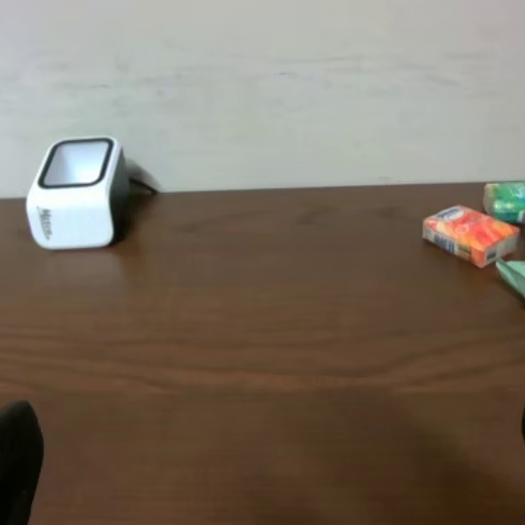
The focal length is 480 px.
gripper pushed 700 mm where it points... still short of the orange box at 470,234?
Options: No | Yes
No
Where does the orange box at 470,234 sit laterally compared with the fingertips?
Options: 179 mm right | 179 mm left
179 mm right
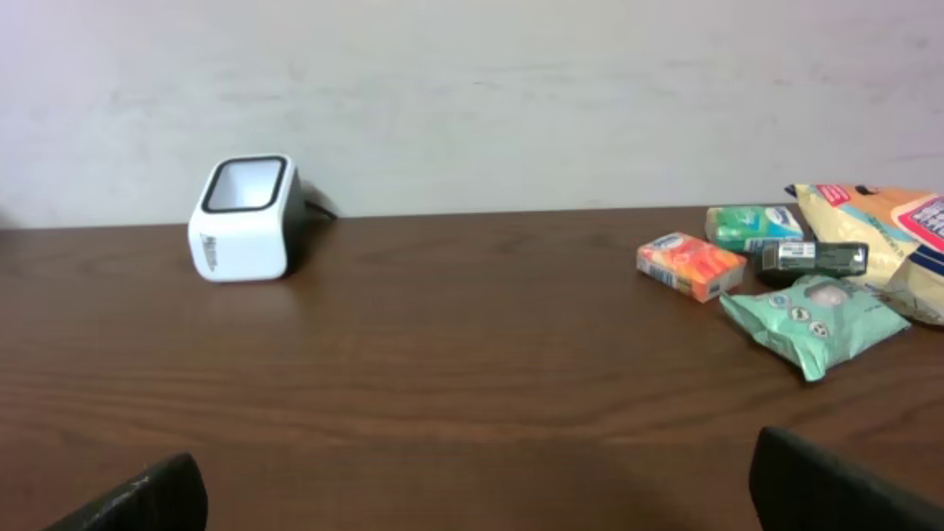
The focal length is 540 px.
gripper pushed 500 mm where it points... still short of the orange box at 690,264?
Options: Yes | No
No
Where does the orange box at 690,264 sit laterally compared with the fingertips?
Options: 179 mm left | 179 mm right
179 mm right
